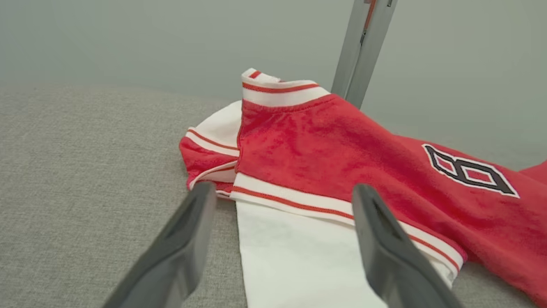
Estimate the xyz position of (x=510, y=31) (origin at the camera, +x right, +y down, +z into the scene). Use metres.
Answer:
(0.465, -0.242, 0.669)

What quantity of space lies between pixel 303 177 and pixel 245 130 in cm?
5.3

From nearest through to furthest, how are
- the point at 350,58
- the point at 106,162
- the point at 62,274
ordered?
1. the point at 62,274
2. the point at 106,162
3. the point at 350,58

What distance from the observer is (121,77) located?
69.9 cm

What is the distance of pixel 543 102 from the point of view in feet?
2.470

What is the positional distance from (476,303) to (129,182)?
251mm

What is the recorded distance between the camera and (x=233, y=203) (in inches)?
9.76

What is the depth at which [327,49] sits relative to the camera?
681mm

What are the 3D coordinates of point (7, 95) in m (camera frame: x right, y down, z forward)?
(-0.279, -0.061, 0.352)

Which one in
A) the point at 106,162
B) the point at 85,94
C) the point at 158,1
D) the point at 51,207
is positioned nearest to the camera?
the point at 51,207

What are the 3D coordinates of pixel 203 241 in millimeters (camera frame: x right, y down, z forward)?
(-18, 23, 88)

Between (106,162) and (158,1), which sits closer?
(106,162)

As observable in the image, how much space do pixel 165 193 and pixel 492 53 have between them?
72.5cm

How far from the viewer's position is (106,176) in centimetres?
25.4

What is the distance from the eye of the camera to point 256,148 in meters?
0.238

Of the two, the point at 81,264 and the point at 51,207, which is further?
the point at 51,207

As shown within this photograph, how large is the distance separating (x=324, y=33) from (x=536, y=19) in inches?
16.32

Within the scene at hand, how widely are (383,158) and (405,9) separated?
512mm

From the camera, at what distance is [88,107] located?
347 millimetres

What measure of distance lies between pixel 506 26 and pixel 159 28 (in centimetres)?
66.9

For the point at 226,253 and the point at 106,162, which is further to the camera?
the point at 106,162

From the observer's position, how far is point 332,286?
0.633 ft

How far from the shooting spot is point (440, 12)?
650 mm
